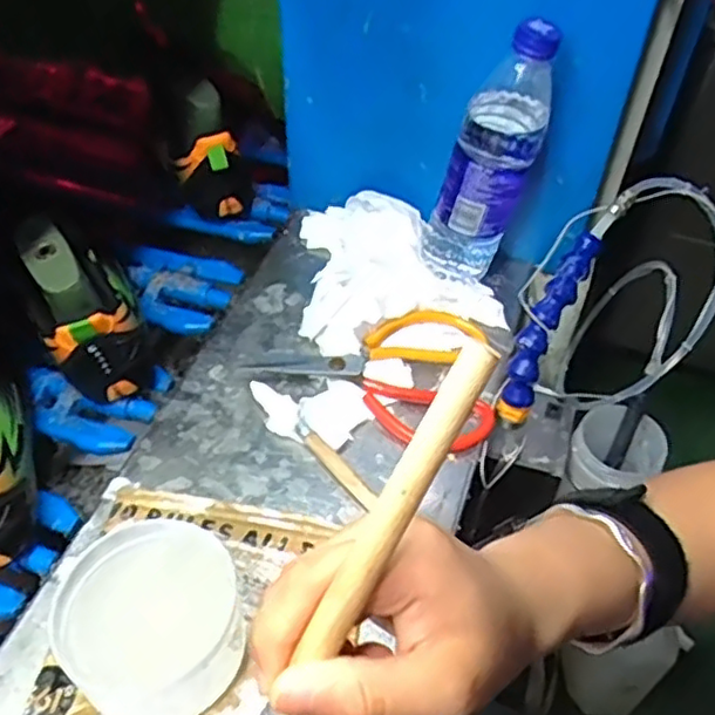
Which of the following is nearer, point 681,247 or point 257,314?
point 257,314

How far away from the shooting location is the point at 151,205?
882mm

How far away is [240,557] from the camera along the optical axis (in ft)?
1.564

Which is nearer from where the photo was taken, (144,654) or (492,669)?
(492,669)

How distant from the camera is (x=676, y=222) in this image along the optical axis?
1200mm

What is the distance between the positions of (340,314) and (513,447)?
0.605 ft

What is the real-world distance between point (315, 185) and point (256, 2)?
0.168 metres

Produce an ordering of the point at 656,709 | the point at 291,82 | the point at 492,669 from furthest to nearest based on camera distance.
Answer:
the point at 656,709, the point at 291,82, the point at 492,669

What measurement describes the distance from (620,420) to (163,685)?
1.465ft

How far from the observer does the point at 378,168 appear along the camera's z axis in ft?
2.248

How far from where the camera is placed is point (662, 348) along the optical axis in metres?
0.622

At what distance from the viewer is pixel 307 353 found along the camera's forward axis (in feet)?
2.025

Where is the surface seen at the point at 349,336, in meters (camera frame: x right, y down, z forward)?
(-0.006, -0.017, 0.598)

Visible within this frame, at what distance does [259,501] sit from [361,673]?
30.9cm

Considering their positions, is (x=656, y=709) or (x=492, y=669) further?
(x=656, y=709)

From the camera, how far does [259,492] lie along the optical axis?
0.520 meters

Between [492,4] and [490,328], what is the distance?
0.846 ft

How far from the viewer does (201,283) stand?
719 mm

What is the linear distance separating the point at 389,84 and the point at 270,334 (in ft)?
0.767

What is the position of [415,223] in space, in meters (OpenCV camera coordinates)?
(0.054, -0.125, 0.686)

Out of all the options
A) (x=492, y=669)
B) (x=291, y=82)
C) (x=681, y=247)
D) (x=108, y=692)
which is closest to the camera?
(x=492, y=669)

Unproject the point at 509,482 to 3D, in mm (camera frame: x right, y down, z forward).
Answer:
(129, 106, 627)

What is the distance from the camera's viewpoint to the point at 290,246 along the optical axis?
71.5cm
